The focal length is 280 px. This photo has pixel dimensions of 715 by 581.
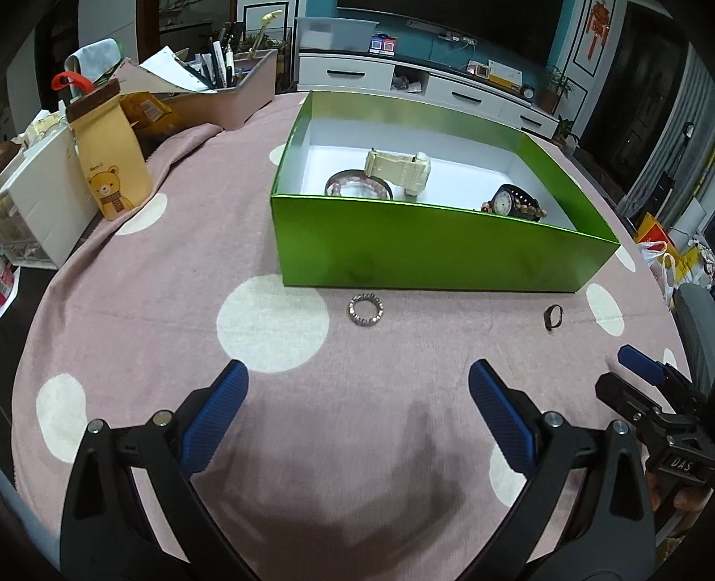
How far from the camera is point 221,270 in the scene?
0.181 m

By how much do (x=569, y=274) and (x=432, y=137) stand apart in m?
0.217

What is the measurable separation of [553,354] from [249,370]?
8.61 inches

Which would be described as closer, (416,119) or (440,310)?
(440,310)

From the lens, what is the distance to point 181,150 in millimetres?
251

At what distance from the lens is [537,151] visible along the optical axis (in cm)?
25.4

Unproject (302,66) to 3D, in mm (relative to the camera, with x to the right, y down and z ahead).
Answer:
(-340, -1347, 1288)

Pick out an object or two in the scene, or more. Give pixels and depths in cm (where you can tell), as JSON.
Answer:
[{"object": "silver studded ring", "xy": [365, 309]}, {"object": "dark ring", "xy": [552, 316]}, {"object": "green box", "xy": [428, 250], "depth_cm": 15.6}, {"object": "bear-print paper bag", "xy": [111, 161]}, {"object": "pink bead bracelet", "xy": [357, 185]}, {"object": "cream watch", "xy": [397, 170], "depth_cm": 21.7}]

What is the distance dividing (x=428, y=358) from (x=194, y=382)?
0.143m

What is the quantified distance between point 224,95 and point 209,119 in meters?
0.045

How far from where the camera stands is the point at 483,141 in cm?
28.8

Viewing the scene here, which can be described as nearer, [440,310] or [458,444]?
[458,444]

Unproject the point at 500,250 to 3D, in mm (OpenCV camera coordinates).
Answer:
(91, -21, 158)

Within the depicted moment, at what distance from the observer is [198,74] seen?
0.754 ft

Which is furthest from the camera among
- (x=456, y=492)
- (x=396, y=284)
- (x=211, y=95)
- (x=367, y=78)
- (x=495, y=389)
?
(x=367, y=78)

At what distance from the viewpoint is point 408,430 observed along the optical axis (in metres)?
0.135

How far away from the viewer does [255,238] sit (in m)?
0.202

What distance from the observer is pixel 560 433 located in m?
0.055
